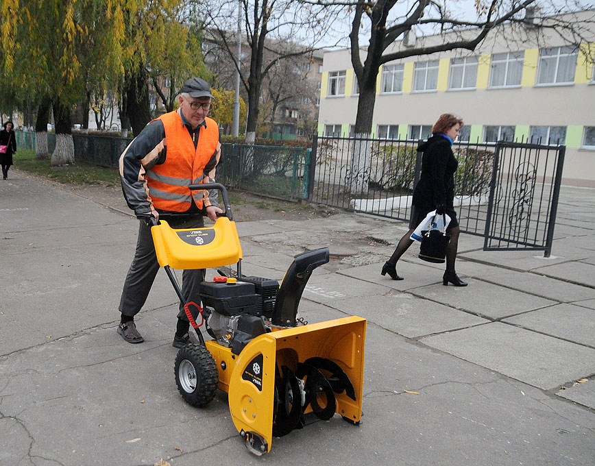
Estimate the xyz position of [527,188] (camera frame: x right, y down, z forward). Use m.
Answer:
(3.60, -0.70, 8.61)

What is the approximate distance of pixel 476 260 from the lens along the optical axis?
7.78 m

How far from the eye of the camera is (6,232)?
27.7ft

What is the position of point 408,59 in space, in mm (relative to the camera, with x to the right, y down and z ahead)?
(6780, -10576, 33500)

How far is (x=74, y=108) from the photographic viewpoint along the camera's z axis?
21312 millimetres

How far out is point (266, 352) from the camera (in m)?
2.72

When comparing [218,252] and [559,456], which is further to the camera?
[218,252]

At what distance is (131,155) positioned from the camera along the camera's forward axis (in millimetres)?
3752

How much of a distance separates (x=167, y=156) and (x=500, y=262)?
17.6ft

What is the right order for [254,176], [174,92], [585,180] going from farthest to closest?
1. [585,180]
2. [174,92]
3. [254,176]

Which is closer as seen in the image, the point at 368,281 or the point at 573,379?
the point at 573,379

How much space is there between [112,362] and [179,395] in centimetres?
74

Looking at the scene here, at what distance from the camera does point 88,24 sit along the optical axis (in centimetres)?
1084

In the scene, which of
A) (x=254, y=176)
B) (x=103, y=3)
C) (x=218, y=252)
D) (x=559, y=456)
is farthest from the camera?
(x=254, y=176)

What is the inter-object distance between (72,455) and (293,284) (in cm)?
144

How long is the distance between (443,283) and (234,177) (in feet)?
29.7

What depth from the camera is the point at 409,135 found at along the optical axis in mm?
34250

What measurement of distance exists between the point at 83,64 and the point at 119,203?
309 cm

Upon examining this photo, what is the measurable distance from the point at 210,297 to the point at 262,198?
10354 mm

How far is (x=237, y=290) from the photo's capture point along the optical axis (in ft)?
10.3

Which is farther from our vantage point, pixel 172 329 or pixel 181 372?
pixel 172 329

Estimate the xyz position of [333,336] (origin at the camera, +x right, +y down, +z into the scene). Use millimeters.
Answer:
(208, 599, 3176)

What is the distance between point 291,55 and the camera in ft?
66.6
